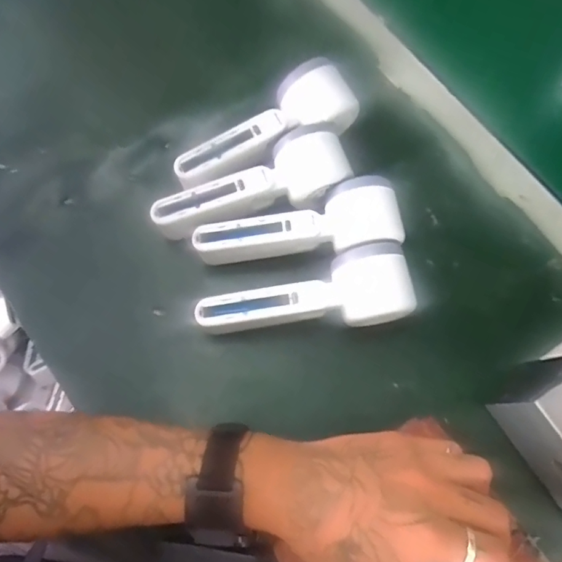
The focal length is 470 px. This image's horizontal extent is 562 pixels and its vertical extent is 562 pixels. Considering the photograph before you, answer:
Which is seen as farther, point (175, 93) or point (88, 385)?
point (175, 93)

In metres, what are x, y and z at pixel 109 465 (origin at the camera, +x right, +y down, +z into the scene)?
(-0.105, 0.114, 0.289)

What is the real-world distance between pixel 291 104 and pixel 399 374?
241 mm

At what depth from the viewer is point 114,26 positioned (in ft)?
1.97

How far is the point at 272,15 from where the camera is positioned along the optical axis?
1.596ft

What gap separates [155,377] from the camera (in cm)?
37.1

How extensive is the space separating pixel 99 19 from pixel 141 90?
4.84 inches

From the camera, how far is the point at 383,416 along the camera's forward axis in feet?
1.23

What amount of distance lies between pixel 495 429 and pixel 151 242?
31.9 centimetres

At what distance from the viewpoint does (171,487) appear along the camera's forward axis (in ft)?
0.93

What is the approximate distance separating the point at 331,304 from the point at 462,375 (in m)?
0.12

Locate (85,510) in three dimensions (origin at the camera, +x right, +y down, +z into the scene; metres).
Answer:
(-0.118, 0.138, 0.284)

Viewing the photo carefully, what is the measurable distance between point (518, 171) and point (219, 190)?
0.894 ft

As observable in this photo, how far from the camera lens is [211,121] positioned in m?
0.46

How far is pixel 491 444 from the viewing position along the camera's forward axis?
1.206 feet

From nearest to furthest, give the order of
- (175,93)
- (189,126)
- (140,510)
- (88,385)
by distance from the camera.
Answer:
1. (140,510)
2. (88,385)
3. (189,126)
4. (175,93)

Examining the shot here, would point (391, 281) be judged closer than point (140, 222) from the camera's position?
Yes

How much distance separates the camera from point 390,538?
257 millimetres

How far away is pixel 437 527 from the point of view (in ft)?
0.84

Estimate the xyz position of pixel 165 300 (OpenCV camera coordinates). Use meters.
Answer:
(-0.096, 0.017, 0.393)

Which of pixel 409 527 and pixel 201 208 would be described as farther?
pixel 201 208

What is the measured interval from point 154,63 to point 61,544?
2.007 ft

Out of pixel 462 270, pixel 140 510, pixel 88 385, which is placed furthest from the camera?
pixel 462 270
